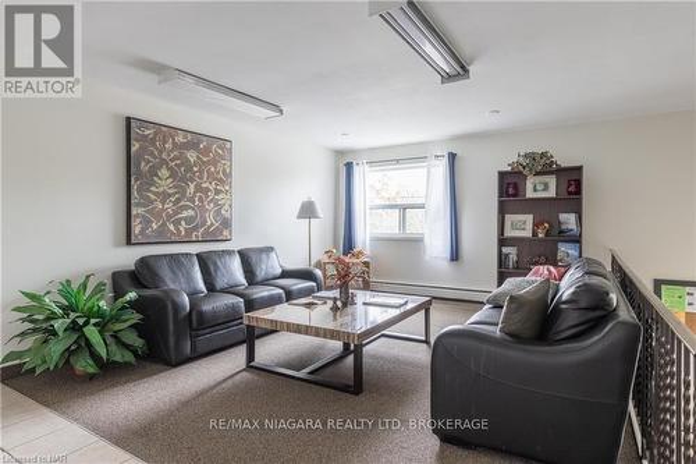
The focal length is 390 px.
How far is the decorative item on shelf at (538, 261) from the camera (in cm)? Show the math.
Edge pixels: (526, 262), (549, 258)
Actual span ≈ 30.0 cm
Span in the image = √((549 - 526)² + (262 - 258)²) = 23 px
Distance = focal length · actual span / span in the image = 390 · 30.0 / 23 = 508.7 cm
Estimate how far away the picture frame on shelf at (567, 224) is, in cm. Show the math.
Edge pixels: (569, 212), (569, 236)
Actual span ≈ 28.6 cm
Span in the image = 236 - 212 = 24 px
Distance = focal length · actual span / span in the image = 390 · 28.6 / 24 = 464.8 cm
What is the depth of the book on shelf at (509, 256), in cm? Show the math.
Edge pixels: (509, 246), (509, 269)
Actual span ≈ 29.5 cm
Span in the image = 269 - 246 = 23 px
Distance = focal length · actual span / span in the image = 390 · 29.5 / 23 = 500.2 cm
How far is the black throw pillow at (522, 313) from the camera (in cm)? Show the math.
Edge pixels: (539, 278), (523, 339)
Actual span ≈ 30.4 cm
Span in the image = √((539 - 523)² + (339 - 278)²) = 63 px
Distance = focal length · actual span / span in the image = 390 · 30.4 / 63 = 188.2 cm
